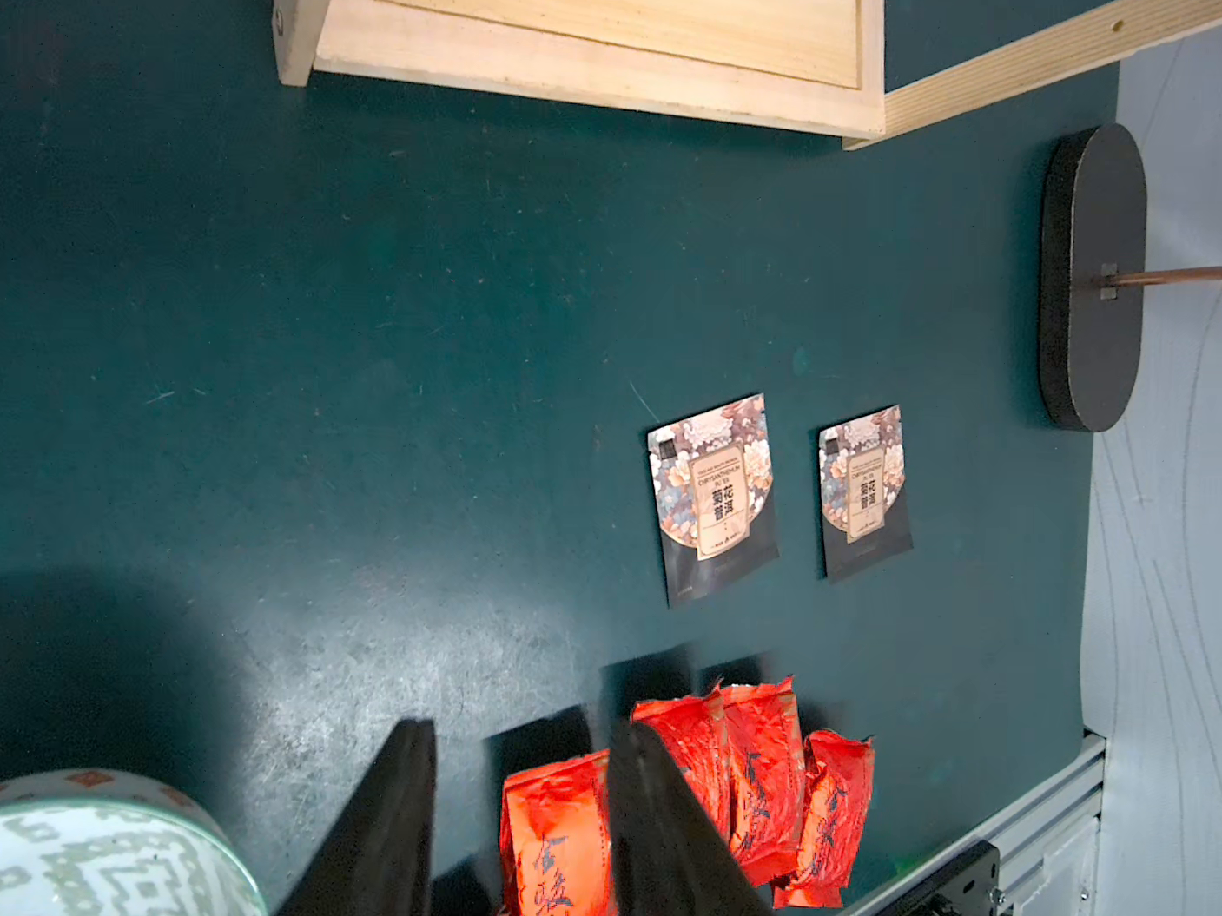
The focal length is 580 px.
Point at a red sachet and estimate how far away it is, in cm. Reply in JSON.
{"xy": [763, 723], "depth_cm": 30.5}
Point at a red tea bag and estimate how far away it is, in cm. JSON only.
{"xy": [844, 760], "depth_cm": 32.9}
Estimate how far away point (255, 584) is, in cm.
20.5
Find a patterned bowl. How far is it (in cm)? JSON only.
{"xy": [75, 865], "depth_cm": 17.8}
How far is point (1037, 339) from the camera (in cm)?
43.8
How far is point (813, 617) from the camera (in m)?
0.343
